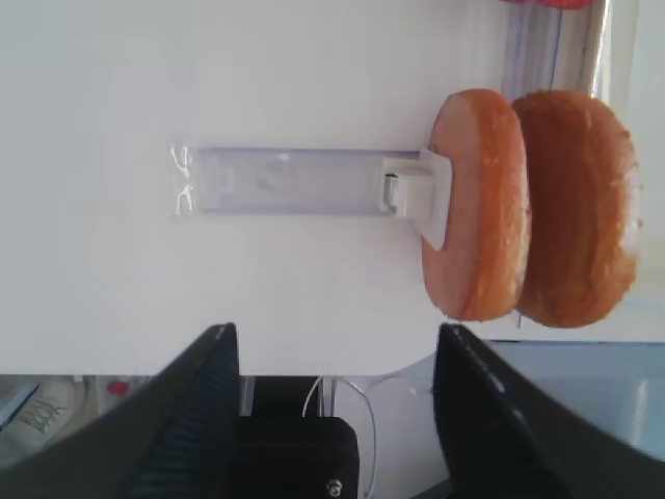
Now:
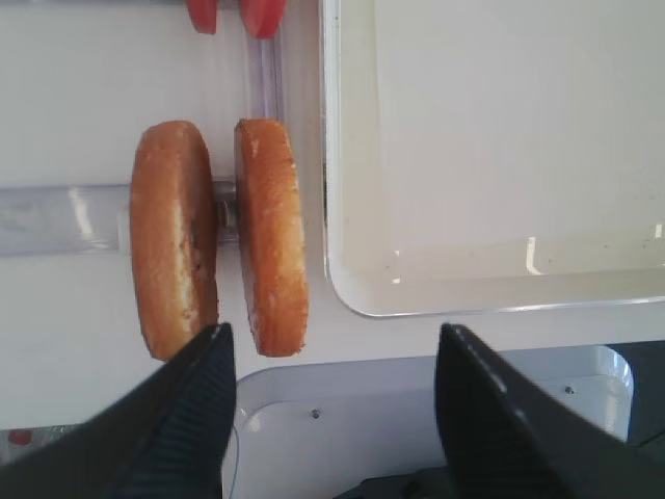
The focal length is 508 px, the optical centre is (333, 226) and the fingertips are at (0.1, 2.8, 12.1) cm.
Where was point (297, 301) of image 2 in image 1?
[628, 275]
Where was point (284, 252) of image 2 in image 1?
[626, 225]
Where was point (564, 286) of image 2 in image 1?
out of view
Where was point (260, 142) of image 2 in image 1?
[591, 114]
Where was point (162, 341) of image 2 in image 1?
[486, 301]
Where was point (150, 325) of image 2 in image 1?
[483, 285]
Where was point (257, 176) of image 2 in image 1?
[595, 147]
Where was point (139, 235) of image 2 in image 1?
[492, 198]
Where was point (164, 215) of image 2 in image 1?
[516, 181]
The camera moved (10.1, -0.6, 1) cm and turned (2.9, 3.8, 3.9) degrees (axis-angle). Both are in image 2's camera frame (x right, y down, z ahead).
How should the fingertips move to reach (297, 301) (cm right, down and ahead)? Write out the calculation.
Same point in image 1: (628, 275)
Lens distortion: small
With the camera's turn undone = (628, 275) rotated by (-2.9, -3.8, -3.9) degrees = (589, 280)
Parallax in x = 589 - 297 = 292 px
Pixels from centre = 589 - 333 = 256 px
Depth = (focal length * move right - pixels from centre * move ahead) / parallax = (508 * 10.1 - 256 * 1) / 292 = (5130.8 - 256) / 292 = 4874.8 / 292 = 16.7 cm
Right of the camera = (x - centre x) * depth / focal length = (297 - 333) * 16.7 / 508 = -1.2 cm
Down from the camera = (y - centre y) * depth / focal length = (301 - 226) * 16.7 / 508 = 2.5 cm
Offset = (right, down, depth) - fingertips = (-1.2, 2.5, 16.7) - (0.1, 2.8, 12.1) = (-1.3, -0.3, 4.6) cm
Between the fingers? no
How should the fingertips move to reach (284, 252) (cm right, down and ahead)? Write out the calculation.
Same point in image 1: (626, 225)
Lens distortion: small
With the camera's turn undone = (626, 225) rotated by (-2.9, -3.8, -3.9) degrees = (583, 232)
Parallax in x = 583 - 284 = 299 px
Pixels from centre = 583 - 333 = 250 px
Depth = (focal length * move right - pixels from centre * move ahead) / parallax = (508 * 10.1 - 250 * 1) / 299 = (5130.8 - 250) / 299 = 4880.8 / 299 = 16.3 cm
Right of the camera = (x - centre x) * depth / focal length = (284 - 333) * 16.3 / 508 = -1.6 cm
Down from the camera = (y - centre y) * depth / focal length = (252 - 226) * 16.3 / 508 = 0.8 cm
Offset = (right, down, depth) - fingertips = (-1.6, 0.8, 16.3) - (0.1, 2.8, 12.1) = (-1.7, -2.0, 4.2) cm
Between the fingers? no
